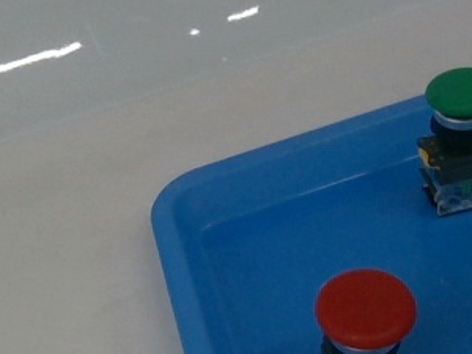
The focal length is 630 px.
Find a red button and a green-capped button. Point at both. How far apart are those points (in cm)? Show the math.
Red button: pixel (364, 307), depth ≈ 23.9 cm
Green-capped button: pixel (463, 92), depth ≈ 31.4 cm
Gap across the image ≈ 12.4 cm
Depth gap = 31.4 − 23.9 = 7.5 cm
Total distance = √(gap across the image² + depth gap²) = √(12.4² + 7.5²) = 14.5 cm
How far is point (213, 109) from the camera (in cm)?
49.4
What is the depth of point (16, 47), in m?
0.52
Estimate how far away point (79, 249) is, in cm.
41.6
